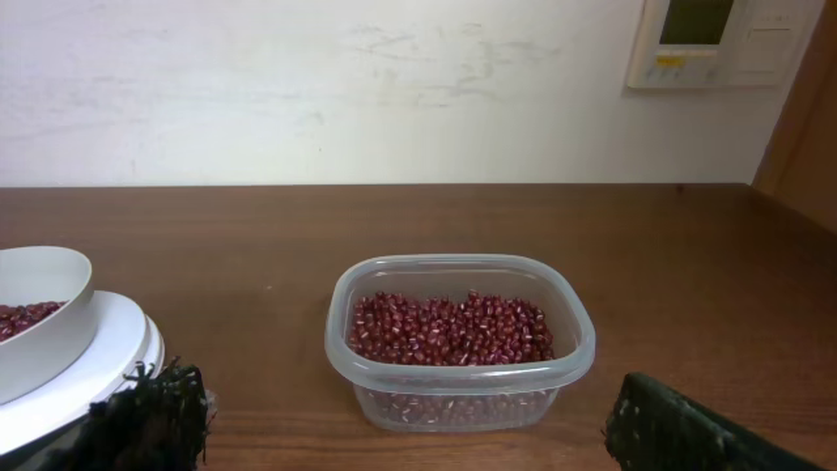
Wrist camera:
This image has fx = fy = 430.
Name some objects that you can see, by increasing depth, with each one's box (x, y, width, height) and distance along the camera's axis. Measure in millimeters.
- white bowl: [0, 246, 97, 158], 234 mm
- clear plastic container: [326, 254, 269, 178], 242 mm
- white plate: [0, 292, 156, 163], 292 mm
- white wall control panel: [626, 0, 197, 88], 539 mm

